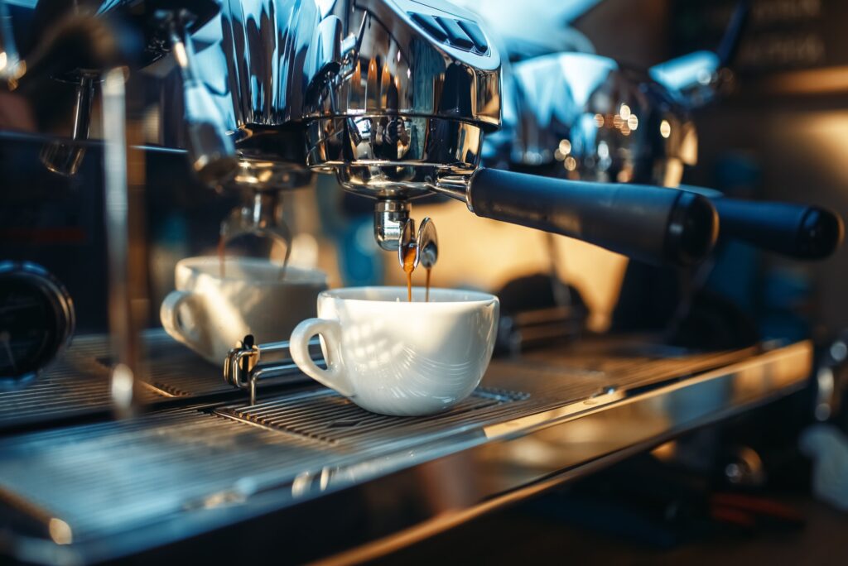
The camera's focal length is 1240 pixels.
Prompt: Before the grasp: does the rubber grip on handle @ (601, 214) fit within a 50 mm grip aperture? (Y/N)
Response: Y.

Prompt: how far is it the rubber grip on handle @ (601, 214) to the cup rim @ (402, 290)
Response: About 173 mm.

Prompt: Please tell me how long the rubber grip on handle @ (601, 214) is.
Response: About 112 mm.

